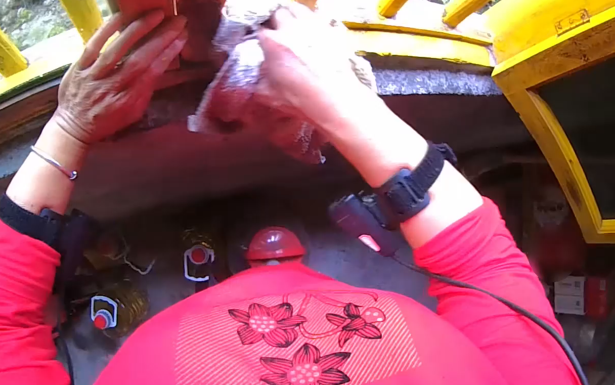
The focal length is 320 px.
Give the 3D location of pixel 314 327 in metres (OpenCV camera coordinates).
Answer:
(0.005, 0.086, 0.188)

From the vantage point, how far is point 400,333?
164 millimetres

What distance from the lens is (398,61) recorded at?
1.206ft

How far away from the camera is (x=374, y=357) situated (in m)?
0.156

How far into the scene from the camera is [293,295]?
0.738 ft

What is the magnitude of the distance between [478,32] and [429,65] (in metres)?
0.129

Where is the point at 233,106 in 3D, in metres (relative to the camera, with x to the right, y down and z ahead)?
(-0.065, -0.077, 0.266)

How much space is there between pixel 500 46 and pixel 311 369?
517 mm

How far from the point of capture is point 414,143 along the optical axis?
0.244 m

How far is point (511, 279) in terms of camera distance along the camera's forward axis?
205 millimetres

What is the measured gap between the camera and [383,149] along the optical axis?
0.239 meters

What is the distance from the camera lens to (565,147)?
379mm

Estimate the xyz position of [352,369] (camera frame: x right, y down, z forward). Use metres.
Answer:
(0.026, 0.097, 0.154)

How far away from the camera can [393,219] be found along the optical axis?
10.10 inches
